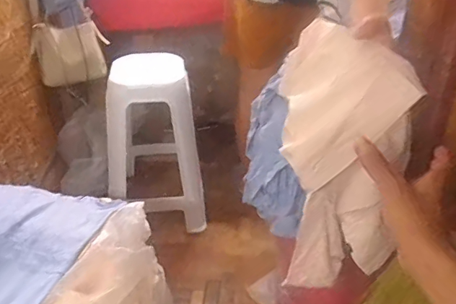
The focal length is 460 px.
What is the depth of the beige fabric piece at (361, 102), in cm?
63.8
